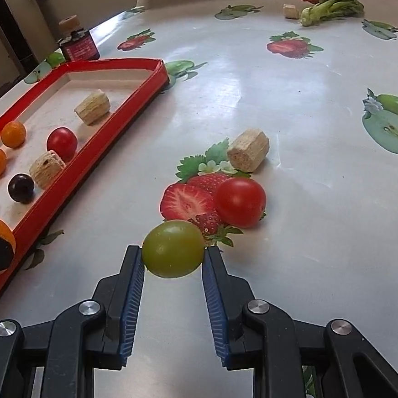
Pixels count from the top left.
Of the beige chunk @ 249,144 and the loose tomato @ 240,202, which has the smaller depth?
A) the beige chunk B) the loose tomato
B

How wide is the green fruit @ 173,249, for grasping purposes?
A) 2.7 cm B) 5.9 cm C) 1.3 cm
A

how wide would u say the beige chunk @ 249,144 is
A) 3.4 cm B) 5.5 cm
A

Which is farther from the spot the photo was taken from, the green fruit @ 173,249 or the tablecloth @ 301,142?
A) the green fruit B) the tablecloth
B

